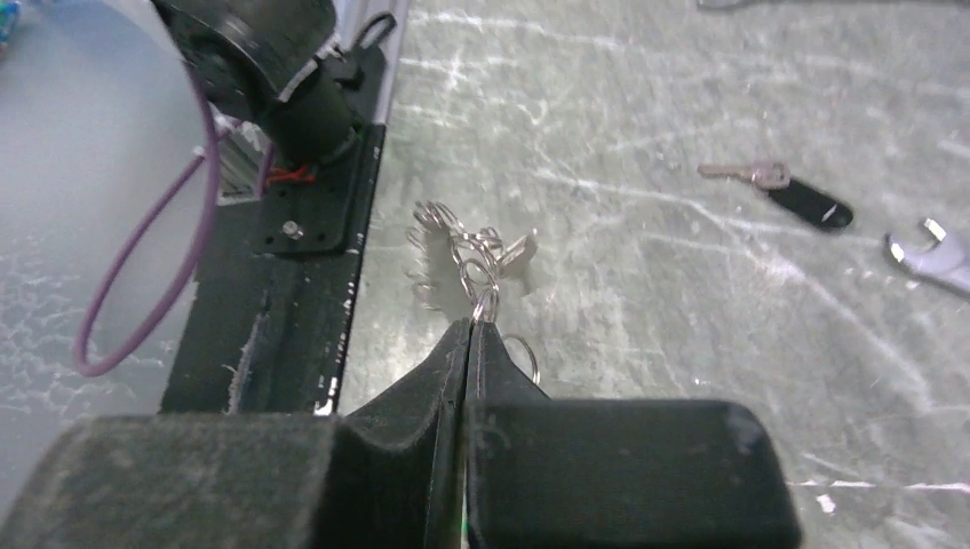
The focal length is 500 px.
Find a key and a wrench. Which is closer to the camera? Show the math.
Key: at (765, 174), depth ≈ 30.7 cm
Wrench: at (938, 263), depth ≈ 26.3 cm
Depths: 26.3 < 30.7
Closer: wrench
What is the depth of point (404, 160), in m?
0.373
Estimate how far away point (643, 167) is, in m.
0.329
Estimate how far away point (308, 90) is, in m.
0.320
